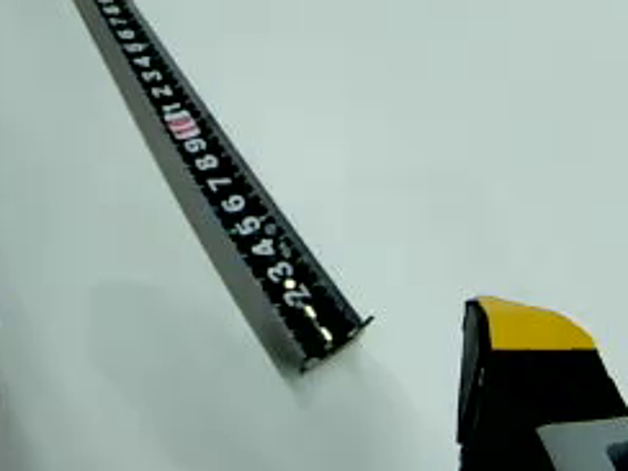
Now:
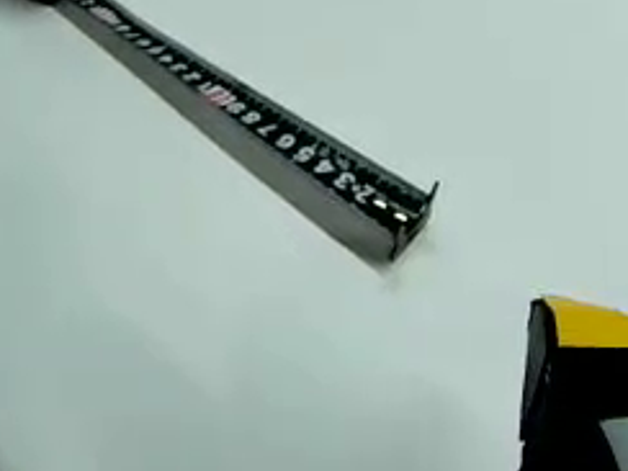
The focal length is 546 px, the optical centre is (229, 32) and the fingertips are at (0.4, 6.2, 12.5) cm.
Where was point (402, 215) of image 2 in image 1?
[328, 333]
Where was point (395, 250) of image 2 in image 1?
[308, 366]
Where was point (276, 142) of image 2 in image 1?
[222, 202]
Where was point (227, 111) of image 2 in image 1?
[183, 148]
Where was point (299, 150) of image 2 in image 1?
[244, 219]
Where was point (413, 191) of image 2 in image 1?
[347, 310]
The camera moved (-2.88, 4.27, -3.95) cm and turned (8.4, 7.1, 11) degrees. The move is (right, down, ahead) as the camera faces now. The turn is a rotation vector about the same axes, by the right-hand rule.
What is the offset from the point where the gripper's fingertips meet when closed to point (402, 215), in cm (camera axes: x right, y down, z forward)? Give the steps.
Match in image 1: (328, 333)
Lens distortion: too large to triangulate
Depth by eye ≈ 17.4 cm
Right of the camera ≈ 6.0 cm
Down from the camera ≈ 6.3 cm
From the fingertips = (right, down, depth) - fingertips = (6.0, 6.3, 17.4) - (0.4, 6.2, 12.5) = (5.6, 0.1, 4.9) cm
If I closed now, would that point be between the fingertips? no
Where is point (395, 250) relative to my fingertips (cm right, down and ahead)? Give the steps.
Match in image 1: (308, 366)
Lens distortion: too large to triangulate
Depth by eye ≈ 17.4 cm
Right of the camera ≈ 5.8 cm
Down from the camera ≈ 7.6 cm
From the fingertips = (right, down, depth) - fingertips = (5.8, 7.6, 17.4) - (0.4, 6.2, 12.5) = (5.4, 1.4, 4.9) cm
If I closed now, would that point be between the fingertips? no
